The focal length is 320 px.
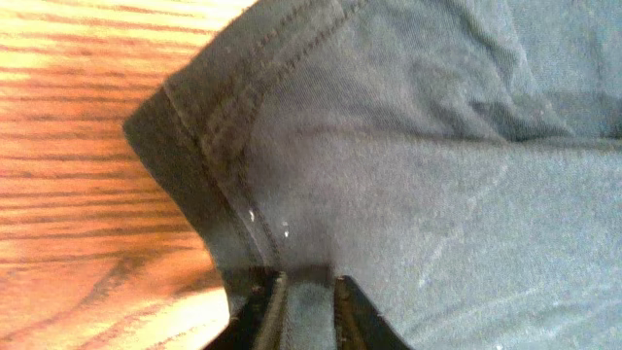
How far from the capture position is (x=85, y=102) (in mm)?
84

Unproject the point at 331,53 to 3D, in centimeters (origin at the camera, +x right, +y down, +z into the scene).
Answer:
(0.6, -3.6, 9.4)

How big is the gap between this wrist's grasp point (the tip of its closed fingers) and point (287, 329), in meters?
0.02

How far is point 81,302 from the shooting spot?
9.1 centimetres

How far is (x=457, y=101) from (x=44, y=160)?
0.409 ft

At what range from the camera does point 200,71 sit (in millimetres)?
84

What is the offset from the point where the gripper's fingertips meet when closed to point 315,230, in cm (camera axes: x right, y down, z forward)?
(0.2, -1.6, 0.5)

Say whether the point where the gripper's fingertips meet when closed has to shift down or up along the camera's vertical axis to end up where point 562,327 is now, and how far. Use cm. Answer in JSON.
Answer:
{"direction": "down", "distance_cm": 3.3}

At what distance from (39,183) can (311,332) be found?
0.09 meters

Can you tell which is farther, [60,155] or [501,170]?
[501,170]

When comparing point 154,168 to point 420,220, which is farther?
point 420,220

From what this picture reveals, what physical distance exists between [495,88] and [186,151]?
104 mm

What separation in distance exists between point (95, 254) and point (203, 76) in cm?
6.0

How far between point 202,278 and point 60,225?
4.2 centimetres

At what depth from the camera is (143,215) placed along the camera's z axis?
0.300ft

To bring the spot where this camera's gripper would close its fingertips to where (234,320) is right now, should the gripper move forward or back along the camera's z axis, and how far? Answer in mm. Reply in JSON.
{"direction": "back", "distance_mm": 31}

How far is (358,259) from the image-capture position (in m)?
0.10

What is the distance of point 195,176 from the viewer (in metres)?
0.09

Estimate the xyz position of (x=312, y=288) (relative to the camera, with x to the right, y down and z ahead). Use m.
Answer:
(0.000, 0.037, 0.103)

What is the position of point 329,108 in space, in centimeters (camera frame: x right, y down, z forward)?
(0.5, -2.0, 9.6)

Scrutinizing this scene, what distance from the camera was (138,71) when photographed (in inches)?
3.37

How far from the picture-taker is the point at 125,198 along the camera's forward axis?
0.09m

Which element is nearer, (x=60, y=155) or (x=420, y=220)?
(x=60, y=155)

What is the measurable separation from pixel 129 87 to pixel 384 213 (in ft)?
0.28

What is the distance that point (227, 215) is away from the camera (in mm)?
93
